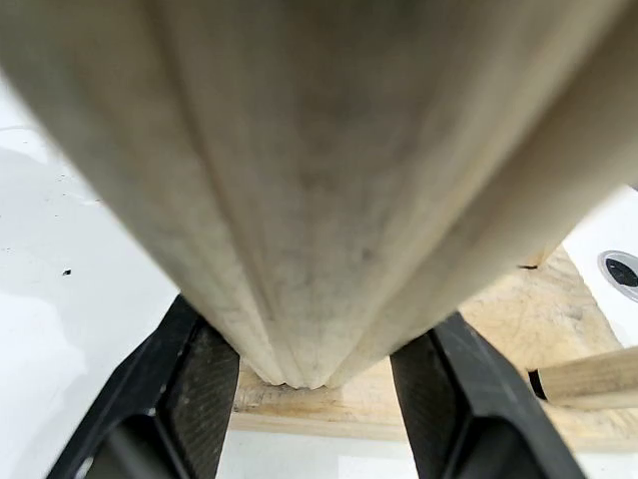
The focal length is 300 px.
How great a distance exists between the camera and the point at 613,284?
0.24 m

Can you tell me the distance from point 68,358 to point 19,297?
0.06 m

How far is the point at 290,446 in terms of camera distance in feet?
0.43

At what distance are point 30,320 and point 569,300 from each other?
331 millimetres

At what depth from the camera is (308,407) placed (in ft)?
0.39

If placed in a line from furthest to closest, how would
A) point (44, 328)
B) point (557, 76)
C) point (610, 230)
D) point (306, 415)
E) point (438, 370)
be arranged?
point (610, 230)
point (44, 328)
point (306, 415)
point (438, 370)
point (557, 76)

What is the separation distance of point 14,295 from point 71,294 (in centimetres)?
3.4

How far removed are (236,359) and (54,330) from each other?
0.16m

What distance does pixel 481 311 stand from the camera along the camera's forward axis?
179 millimetres

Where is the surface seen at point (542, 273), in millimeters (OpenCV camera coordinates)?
(152, 23, 208)

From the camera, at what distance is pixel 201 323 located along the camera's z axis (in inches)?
2.47

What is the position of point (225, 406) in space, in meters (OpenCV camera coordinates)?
(-0.022, 0.040, 0.070)

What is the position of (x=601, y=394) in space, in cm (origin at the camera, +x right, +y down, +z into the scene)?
(11.3, 6.2, 11.7)

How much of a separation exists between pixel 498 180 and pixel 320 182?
0.02 metres

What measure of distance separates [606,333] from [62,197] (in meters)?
0.39

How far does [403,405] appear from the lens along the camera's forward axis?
74 mm

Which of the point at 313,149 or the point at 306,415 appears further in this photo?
the point at 306,415

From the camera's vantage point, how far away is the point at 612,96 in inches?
1.26

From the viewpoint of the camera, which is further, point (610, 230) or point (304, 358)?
point (610, 230)

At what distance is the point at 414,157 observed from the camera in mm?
36

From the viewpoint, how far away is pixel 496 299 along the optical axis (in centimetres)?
18.7

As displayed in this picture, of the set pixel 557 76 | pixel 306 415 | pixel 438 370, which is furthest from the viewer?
pixel 306 415

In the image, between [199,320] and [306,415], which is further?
[306,415]
